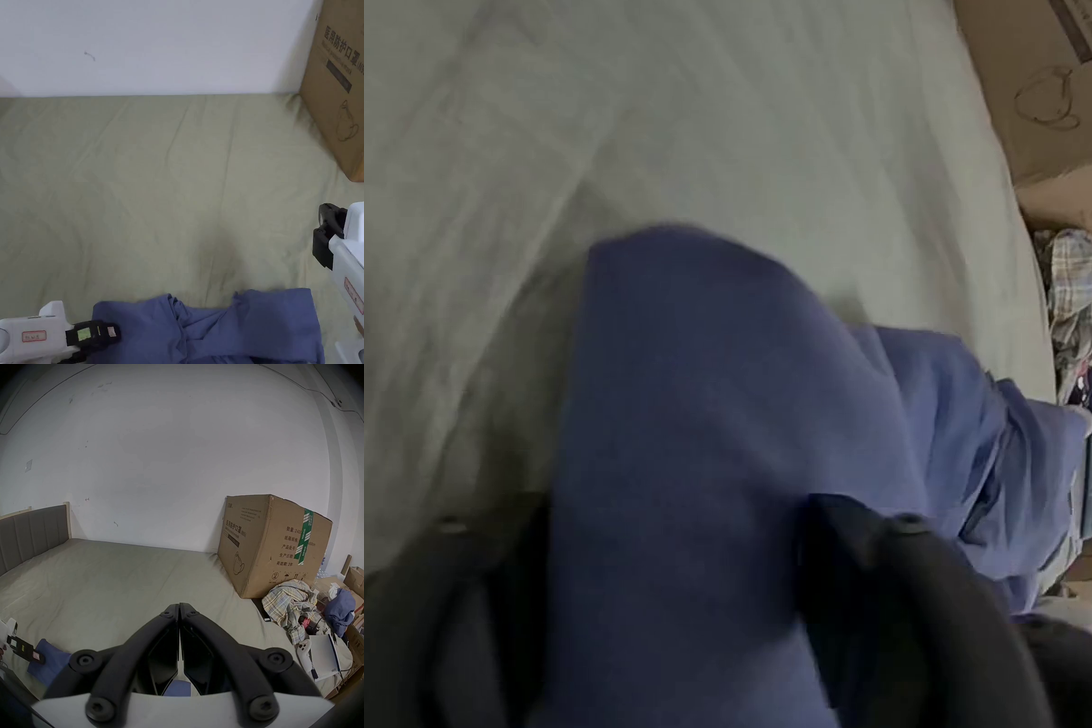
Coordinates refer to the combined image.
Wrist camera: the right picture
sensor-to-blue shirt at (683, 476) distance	10.8cm
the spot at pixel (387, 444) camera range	7.6cm
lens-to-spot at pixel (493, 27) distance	9.7cm
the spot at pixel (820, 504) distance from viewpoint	11.6cm
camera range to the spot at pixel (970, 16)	80.3cm
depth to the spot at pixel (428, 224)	8.5cm
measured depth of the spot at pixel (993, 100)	75.2cm
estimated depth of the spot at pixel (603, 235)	11.8cm
